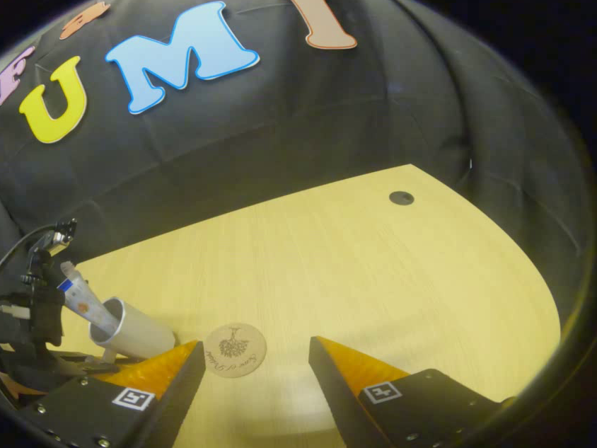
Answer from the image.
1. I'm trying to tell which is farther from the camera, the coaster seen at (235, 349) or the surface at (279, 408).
Of the coaster seen at (235, 349) and the surface at (279, 408), the camera is farther from the coaster seen at (235, 349).
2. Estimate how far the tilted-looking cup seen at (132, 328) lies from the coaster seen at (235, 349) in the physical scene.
The estimated distance from the tilted-looking cup seen at (132, 328) to the coaster seen at (235, 349) is 13.4 cm.
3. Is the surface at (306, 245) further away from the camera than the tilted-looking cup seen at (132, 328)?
Yes.
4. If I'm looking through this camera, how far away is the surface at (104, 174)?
The depth of the surface at (104, 174) is 46.2 cm.
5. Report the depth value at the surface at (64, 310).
The depth of the surface at (64, 310) is 32.0 cm.
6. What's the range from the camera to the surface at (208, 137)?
Seen from the camera, the surface at (208, 137) lies at a depth of 48.9 cm.
